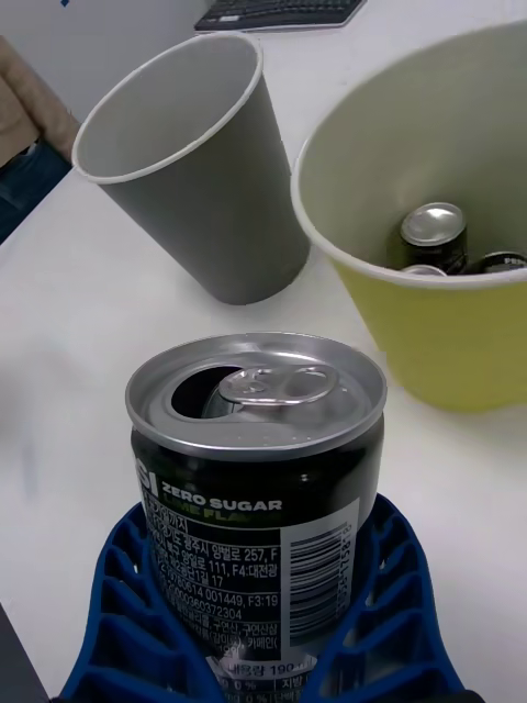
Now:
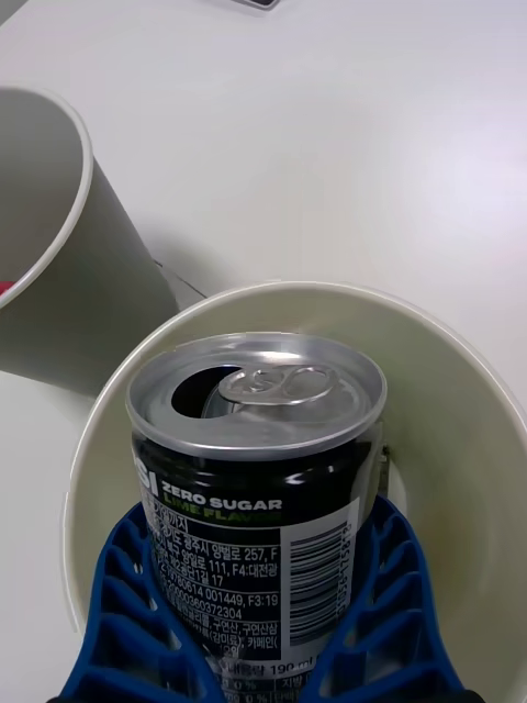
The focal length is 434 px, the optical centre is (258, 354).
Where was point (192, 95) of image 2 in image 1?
[292, 93]
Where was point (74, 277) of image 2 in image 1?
[253, 129]
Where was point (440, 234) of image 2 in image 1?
out of view
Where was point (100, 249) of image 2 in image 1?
[267, 118]
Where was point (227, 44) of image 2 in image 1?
[315, 55]
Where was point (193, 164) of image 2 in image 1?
[301, 134]
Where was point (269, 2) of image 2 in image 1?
[344, 20]
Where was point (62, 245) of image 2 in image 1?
[250, 93]
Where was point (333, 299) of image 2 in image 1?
[470, 44]
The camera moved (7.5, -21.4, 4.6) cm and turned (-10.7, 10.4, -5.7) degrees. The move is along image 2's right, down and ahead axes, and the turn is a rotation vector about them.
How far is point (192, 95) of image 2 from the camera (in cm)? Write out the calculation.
Same point in image 1: (292, 93)
Lens distortion: small
Without the rotation = (292, 93) rotated by (10.7, -10.4, 5.7) degrees = (246, -30)
Disparity in y = -30 - 95 = -125 px
Pixels from centre = -30 - 354 = -384 px
Depth = (focal length * move down - pixels from centre * move ahead) / disparity = (434 * (-21.4) - (-384) * 4.6) / (-125) = (-9287.6 - (-1766.4)) / (-125) = -7521.2 / (-125) = 60.2 cm
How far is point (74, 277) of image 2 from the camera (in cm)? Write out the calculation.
Same point in image 1: (253, 129)
Lens distortion: small
Without the rotation = (253, 129) rotated by (10.7, -10.4, 5.7) degrees = (198, 6)
Disparity in y = 6 - 277 = -271 px
Pixels from centre = 6 - 354 = -348 px
Depth = (focal length * move down - pixels from centre * move ahead) / disparity = (434 * (-21.4) - (-348) * 4.6) / (-271) = (-9287.6 - (-1600.8)) / (-271) = -7686.8 / (-271) = 28.4 cm
